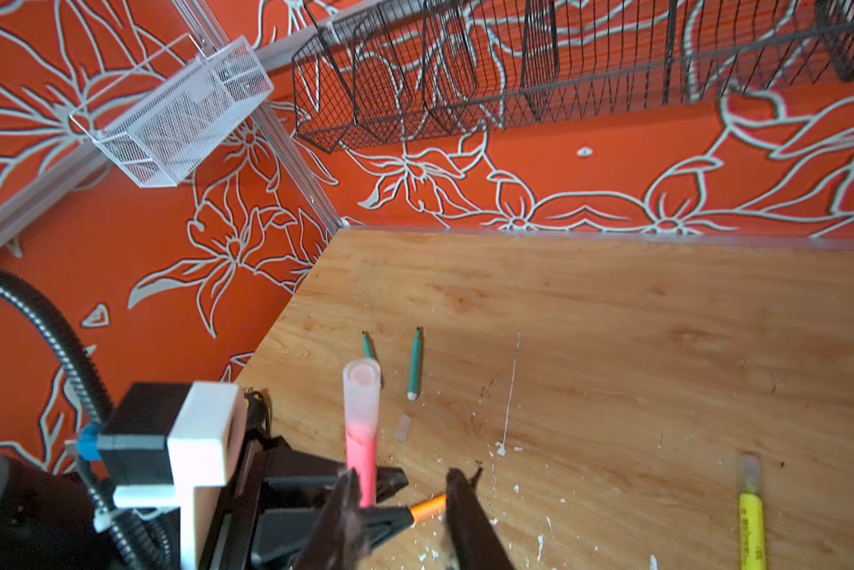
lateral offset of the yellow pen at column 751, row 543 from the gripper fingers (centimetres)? My estimate is 31.5 centimetres to the right.
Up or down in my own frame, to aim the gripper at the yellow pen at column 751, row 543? Shift down.
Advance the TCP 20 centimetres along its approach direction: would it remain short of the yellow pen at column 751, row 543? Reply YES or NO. NO
